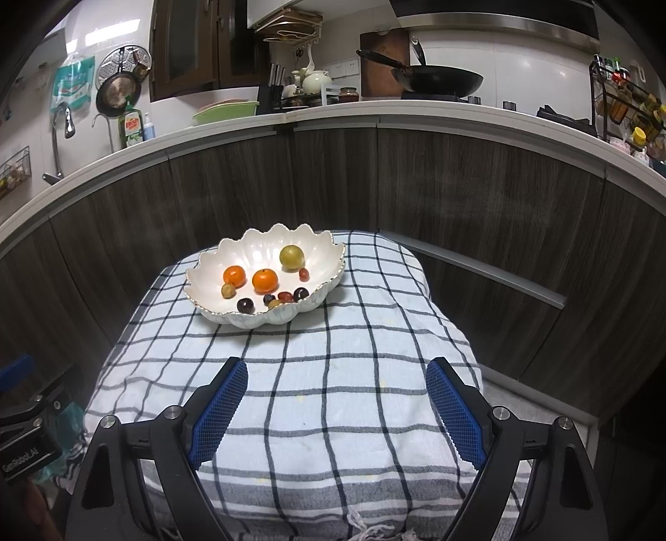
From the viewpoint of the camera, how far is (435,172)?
555 millimetres

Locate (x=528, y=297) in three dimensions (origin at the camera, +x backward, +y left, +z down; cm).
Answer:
(-52.1, -49.0, 2.7)

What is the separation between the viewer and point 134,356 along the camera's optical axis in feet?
1.044

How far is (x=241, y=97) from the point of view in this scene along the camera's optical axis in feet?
3.391

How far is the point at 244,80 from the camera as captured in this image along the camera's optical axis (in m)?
1.031

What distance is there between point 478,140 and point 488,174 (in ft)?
0.262

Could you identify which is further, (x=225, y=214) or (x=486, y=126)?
(x=225, y=214)

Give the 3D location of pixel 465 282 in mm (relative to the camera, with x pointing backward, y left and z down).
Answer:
(-642, -355, -11)

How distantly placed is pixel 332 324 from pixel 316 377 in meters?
0.098

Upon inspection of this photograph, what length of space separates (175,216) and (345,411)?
0.705 m

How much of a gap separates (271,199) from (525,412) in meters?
1.166

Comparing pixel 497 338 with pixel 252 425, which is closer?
pixel 252 425

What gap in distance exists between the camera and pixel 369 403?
0.264 metres

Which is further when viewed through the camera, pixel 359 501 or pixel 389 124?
pixel 389 124

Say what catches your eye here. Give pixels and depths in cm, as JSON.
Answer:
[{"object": "wok", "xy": [433, 79], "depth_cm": 54.4}, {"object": "checked cloth", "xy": [333, 395], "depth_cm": 27.7}, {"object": "white scalloped bowl", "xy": [212, 266], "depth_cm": 46.2}, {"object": "yellow-green fruit", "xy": [291, 257], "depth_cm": 47.5}]

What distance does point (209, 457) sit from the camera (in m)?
0.065

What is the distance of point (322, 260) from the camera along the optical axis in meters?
0.483

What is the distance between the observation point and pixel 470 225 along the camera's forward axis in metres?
0.561
